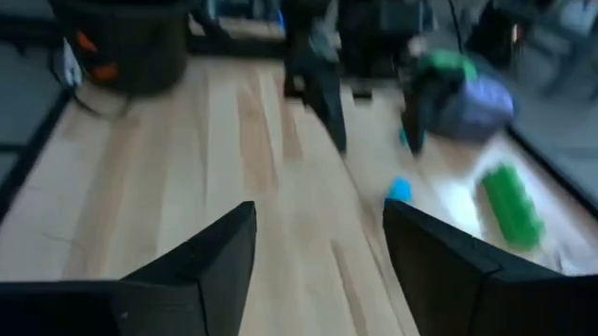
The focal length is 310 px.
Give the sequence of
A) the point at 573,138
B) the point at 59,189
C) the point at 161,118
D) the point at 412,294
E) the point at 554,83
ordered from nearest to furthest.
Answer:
the point at 412,294
the point at 59,189
the point at 161,118
the point at 573,138
the point at 554,83

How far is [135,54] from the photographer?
39.3 centimetres

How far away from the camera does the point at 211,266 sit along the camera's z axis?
6.4 centimetres

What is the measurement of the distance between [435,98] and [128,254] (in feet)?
1.127

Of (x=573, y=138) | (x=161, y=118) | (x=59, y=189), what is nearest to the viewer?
(x=59, y=189)

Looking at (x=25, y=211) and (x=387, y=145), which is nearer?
(x=25, y=211)

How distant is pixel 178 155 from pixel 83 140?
117 millimetres

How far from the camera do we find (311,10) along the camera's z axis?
551 mm

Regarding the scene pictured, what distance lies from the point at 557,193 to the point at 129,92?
26.37 inches

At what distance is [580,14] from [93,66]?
12.338 feet

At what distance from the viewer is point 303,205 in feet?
1.227

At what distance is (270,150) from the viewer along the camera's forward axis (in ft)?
1.415

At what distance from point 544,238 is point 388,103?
1.053ft

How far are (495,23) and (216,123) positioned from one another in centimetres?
337.4

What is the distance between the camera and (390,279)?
1.074 ft

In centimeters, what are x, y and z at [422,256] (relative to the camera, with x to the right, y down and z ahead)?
(3.2, 2.3, 7.9)

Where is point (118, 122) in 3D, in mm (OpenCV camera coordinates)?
(-247, -63, 415)

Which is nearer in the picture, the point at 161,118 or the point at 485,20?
the point at 161,118

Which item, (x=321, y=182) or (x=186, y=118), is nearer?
(x=321, y=182)

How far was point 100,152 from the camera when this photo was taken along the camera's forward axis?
0.372 metres

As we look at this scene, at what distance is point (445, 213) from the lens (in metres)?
0.408

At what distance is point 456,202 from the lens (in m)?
0.427

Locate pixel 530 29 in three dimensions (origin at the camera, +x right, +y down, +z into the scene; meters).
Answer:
(2.152, -1.285, 2.823)
